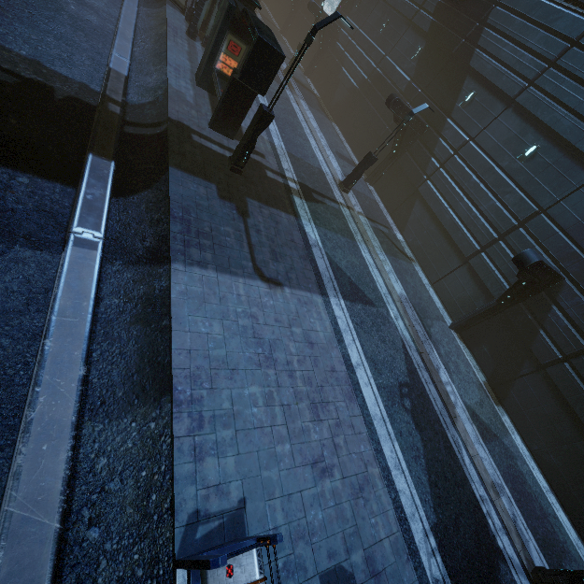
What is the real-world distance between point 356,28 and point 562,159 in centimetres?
2277

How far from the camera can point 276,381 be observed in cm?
706

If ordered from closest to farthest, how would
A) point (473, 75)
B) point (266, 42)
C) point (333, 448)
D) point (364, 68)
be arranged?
point (333, 448), point (266, 42), point (473, 75), point (364, 68)

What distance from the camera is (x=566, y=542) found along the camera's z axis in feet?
34.5

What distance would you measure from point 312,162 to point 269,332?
42.4 feet

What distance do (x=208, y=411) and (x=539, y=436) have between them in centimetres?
1431

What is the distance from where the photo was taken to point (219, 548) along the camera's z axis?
429cm

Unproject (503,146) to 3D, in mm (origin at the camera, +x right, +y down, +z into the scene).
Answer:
(11000, -7590, 15608)

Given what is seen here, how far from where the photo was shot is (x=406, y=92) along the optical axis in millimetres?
20921

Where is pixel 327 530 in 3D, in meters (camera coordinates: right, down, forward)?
(0.69, 4.62, 5.80)

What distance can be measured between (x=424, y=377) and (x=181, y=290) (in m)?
9.19

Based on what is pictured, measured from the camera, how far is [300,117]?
21171 millimetres

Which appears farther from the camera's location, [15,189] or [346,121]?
[346,121]

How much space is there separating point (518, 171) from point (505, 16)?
9.26m

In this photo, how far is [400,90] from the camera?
21.5 m

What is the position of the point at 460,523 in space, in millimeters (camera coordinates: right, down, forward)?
(4482, 6173, 7994)

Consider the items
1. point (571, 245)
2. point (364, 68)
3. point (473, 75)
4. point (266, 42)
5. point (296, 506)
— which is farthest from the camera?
point (364, 68)

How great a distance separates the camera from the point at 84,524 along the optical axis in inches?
182

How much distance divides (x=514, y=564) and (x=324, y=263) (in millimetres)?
10483

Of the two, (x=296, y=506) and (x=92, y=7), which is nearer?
(x=296, y=506)

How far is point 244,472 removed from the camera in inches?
216

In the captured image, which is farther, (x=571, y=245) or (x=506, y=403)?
(x=506, y=403)

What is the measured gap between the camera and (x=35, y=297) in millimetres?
6079
